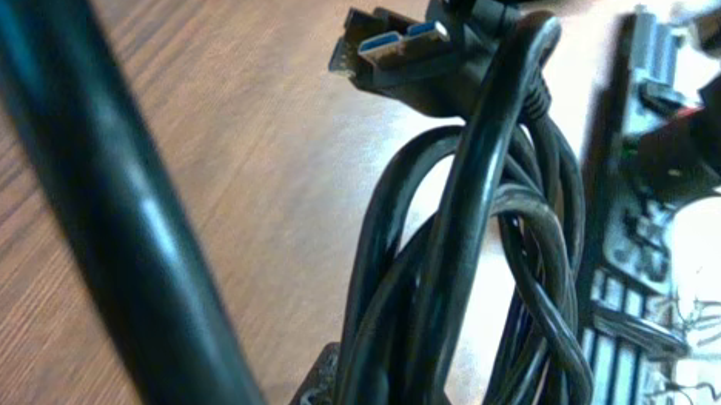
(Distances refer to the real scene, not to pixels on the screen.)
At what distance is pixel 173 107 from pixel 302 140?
7.9cm

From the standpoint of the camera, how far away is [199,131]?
29.9 centimetres

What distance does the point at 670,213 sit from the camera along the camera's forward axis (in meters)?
0.393

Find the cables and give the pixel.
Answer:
(459, 273)

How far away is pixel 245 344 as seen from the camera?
274mm

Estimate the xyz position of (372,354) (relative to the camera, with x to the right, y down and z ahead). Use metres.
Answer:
(0.002, 0.022, 0.073)

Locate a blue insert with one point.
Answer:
(382, 42)

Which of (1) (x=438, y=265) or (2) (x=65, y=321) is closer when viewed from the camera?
(1) (x=438, y=265)

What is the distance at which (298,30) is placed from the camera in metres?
0.347

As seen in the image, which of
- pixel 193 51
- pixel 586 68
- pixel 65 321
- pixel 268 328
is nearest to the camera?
pixel 65 321

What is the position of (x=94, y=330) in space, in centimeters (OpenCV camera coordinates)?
(-13.0, 6.3, 25.0)

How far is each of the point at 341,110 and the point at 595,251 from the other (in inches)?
8.41

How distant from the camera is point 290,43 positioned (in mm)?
340

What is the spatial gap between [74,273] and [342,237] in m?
0.144

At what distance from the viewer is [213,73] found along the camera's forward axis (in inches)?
12.33

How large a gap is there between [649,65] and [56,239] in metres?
0.494

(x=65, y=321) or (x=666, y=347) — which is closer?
(x=65, y=321)

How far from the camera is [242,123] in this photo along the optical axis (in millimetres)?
311

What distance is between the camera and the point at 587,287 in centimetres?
35.6
